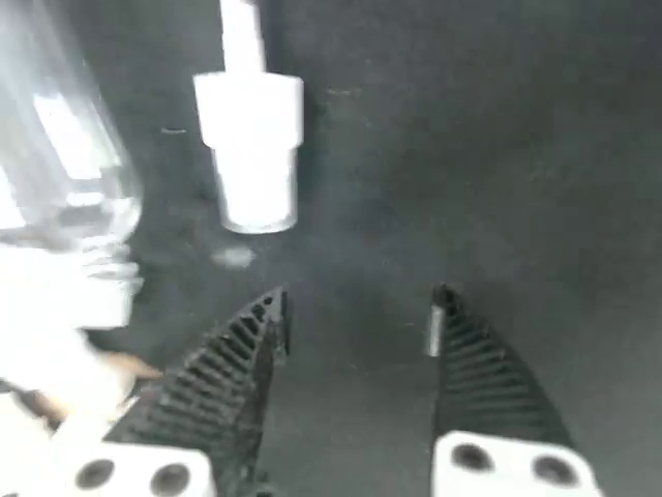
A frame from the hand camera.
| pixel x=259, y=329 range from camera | 12 centimeters |
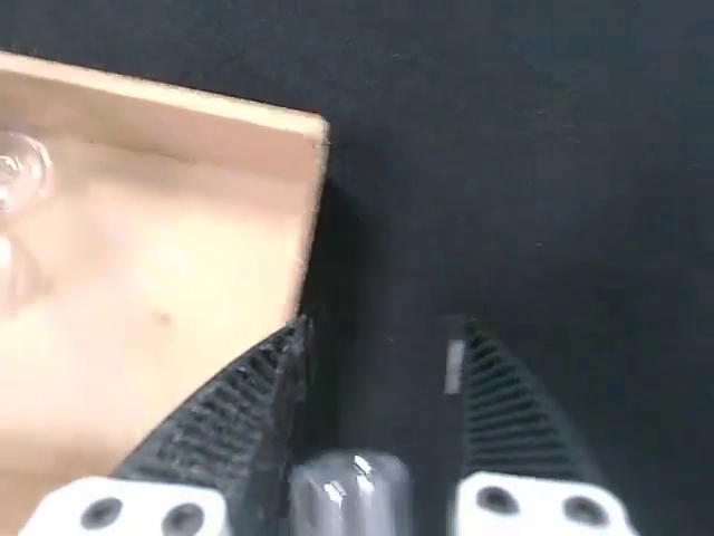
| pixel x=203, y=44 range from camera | 22 centimeters |
